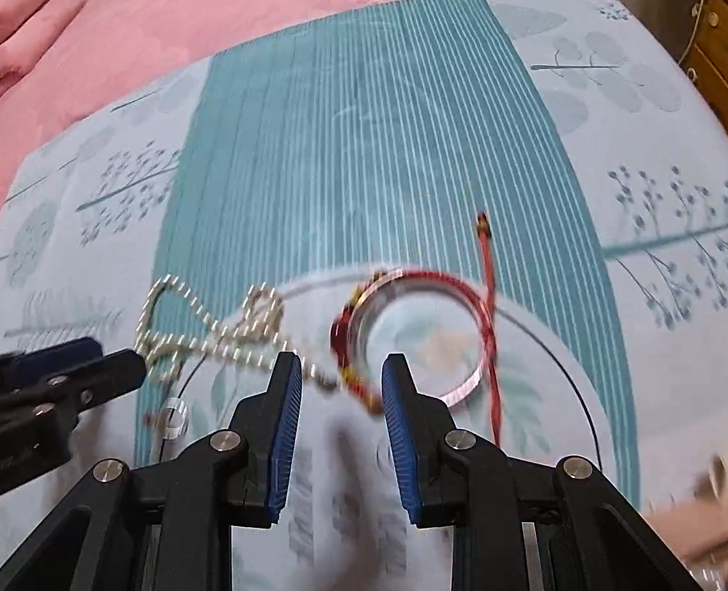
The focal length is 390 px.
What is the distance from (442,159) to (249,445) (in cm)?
16.2

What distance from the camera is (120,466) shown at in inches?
2.50

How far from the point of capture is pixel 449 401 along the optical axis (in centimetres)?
14.8

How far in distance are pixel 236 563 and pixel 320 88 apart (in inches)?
10.64

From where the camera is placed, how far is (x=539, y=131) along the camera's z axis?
0.181m

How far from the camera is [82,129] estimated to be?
0.297m

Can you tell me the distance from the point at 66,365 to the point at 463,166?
0.226m

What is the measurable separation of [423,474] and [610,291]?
12.4 cm

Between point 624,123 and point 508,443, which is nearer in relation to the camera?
point 508,443

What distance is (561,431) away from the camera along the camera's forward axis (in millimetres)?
134

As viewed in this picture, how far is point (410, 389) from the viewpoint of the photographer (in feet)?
0.352

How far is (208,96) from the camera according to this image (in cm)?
25.2

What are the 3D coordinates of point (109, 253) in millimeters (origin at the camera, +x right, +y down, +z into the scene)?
(-166, -26, 217)

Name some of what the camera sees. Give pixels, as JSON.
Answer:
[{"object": "small clear ring", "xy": [174, 417]}]

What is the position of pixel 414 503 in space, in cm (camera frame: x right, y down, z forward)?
(1.1, 4.3, 7.3)

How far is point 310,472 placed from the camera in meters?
0.148

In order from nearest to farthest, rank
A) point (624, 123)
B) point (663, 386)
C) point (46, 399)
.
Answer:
point (46, 399) < point (663, 386) < point (624, 123)

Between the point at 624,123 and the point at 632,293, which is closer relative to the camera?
the point at 632,293
